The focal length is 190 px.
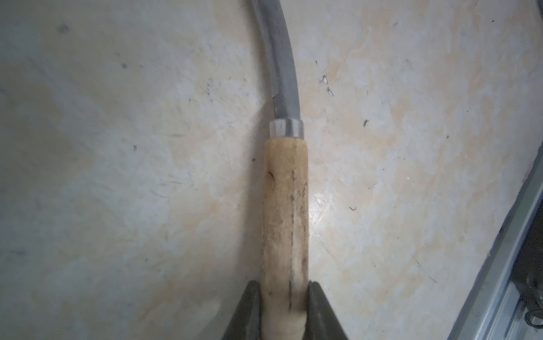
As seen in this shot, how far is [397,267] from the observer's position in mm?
131

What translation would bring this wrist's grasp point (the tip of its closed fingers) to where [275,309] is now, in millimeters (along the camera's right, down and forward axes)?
(-1, 0, -17)

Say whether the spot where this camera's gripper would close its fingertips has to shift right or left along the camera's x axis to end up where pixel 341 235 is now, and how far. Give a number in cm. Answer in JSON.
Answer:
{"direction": "right", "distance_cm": 3.8}

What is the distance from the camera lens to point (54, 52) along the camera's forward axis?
65mm

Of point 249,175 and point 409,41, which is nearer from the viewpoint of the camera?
point 249,175

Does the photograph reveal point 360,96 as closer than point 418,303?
Yes

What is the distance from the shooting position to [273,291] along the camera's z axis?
0.259 feet

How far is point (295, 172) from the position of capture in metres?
0.081

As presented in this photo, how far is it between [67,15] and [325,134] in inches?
4.45

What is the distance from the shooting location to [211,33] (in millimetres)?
84

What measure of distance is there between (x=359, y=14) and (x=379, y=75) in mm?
36

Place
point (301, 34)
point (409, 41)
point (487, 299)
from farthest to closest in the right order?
point (487, 299) > point (409, 41) > point (301, 34)

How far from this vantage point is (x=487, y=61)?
0.549ft

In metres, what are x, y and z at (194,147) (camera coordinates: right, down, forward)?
(-0.036, -0.013, 0.083)

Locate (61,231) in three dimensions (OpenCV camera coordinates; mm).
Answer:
(-77, 17, 67)

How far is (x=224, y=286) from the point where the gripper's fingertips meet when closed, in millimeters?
26

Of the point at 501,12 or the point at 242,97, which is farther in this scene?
the point at 501,12

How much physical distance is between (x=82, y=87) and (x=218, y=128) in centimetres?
4.8

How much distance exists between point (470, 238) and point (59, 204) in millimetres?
265

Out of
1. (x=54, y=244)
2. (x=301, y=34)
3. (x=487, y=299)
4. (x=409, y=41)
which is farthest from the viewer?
(x=487, y=299)

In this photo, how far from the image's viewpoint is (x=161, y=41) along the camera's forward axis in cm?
7.7

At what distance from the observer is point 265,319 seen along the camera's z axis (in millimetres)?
80

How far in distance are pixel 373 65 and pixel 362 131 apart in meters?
0.041

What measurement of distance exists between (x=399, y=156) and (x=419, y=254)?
0.070 m

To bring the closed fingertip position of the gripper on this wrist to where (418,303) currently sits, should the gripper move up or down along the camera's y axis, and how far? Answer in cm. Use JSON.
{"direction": "down", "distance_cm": 3.5}

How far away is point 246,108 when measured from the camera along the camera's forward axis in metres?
0.091

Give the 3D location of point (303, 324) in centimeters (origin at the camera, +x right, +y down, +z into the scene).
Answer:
(1.1, 5.7, 8.0)
